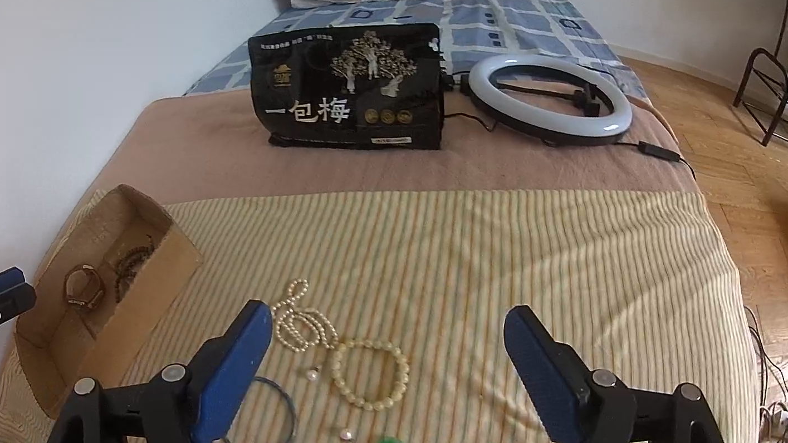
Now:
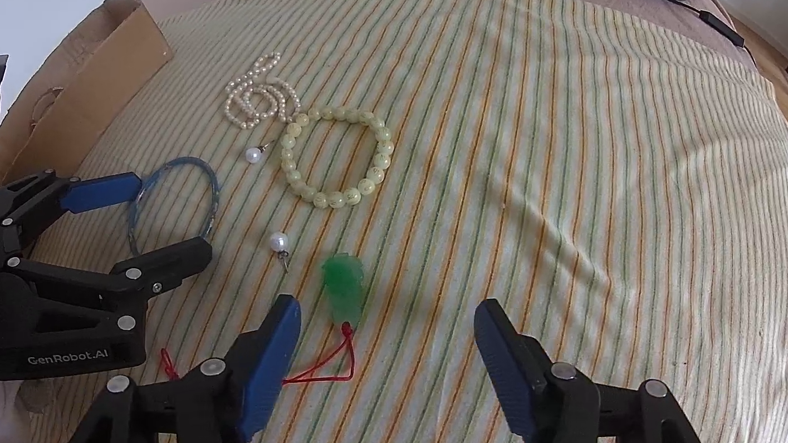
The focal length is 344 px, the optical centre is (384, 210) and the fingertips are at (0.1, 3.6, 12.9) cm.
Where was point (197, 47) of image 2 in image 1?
[227, 255]
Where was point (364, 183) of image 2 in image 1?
[394, 393]
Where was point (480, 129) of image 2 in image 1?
[463, 345]
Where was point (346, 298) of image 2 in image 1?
out of view
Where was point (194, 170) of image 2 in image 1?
[264, 386]
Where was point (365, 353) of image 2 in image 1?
out of view
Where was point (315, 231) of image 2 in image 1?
[368, 425]
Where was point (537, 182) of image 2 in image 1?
[501, 375]
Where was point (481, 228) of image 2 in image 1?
[468, 411]
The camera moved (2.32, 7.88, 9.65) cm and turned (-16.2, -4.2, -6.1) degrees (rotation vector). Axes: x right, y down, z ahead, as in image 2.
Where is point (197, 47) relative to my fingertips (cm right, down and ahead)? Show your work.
Same point in image 1: (227, 255)
Lens distortion: too large to triangulate
Estimated depth: about 24.1 cm
Right of the camera: about -16.2 cm
Down from the camera: about -14.2 cm
From the fingertips = (right, down, depth) - fingertips = (-16.2, -14.2, 24.1) - (0.1, 3.6, 12.9) = (-16.3, -17.8, 11.2) cm
Would closing now pinch that exact spot? no
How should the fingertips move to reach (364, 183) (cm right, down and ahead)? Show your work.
Same point in image 1: (394, 393)
Lens distortion: too large to triangulate
Estimated depth: about 15.4 cm
Right of the camera = (x - centre x) * depth / focal length = (364 - 384) * 15.4 / 344 = -0.9 cm
Down from the camera = (y - centre y) * depth / focal length = (183 - 210) * 15.4 / 344 = -1.2 cm
From the fingertips = (right, down, depth) - fingertips = (-0.9, -1.2, 15.4) - (0.1, 3.6, 12.9) = (-1.0, -4.8, 2.5) cm
Would closing now pinch that exact spot? no
